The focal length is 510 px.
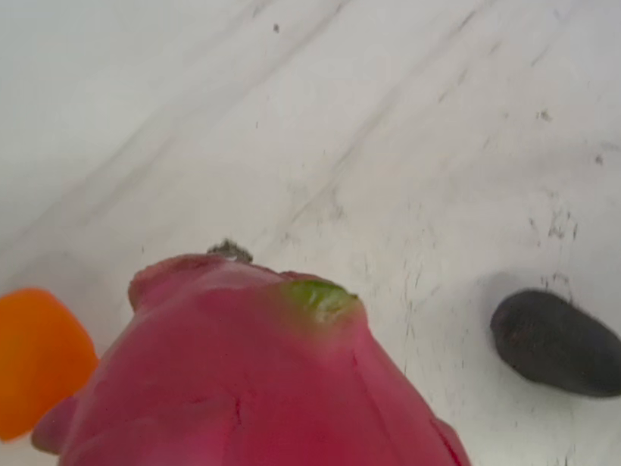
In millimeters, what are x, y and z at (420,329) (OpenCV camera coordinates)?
(75, 64, 359)

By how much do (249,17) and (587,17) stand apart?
326mm

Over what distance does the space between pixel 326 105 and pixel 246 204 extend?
110mm

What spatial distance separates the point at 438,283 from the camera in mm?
378

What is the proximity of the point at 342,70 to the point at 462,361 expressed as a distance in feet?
0.80

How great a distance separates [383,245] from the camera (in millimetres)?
383

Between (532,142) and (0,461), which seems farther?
(532,142)

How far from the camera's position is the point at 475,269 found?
389 millimetres

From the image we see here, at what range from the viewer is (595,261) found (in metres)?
0.41

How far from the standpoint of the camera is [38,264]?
0.32 meters

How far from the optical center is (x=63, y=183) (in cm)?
35.4

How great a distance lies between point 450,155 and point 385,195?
0.229ft

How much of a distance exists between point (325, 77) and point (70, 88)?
0.20m

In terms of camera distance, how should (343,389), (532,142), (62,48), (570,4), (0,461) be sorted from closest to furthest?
1. (343,389)
2. (0,461)
3. (62,48)
4. (532,142)
5. (570,4)

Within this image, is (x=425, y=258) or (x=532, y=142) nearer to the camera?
(x=425, y=258)

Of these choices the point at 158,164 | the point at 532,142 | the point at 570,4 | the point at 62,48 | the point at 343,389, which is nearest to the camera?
the point at 343,389

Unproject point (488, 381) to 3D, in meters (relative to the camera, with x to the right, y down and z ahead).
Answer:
(0.120, 0.096, 0.351)

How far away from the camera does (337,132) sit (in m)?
0.42

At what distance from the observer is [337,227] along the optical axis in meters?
0.38

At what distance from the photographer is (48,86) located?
0.39 m

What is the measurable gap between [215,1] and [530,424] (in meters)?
0.40

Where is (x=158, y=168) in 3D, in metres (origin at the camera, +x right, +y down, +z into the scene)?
(-0.112, -0.042, 0.375)

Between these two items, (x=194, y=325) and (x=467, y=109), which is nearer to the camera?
(x=194, y=325)
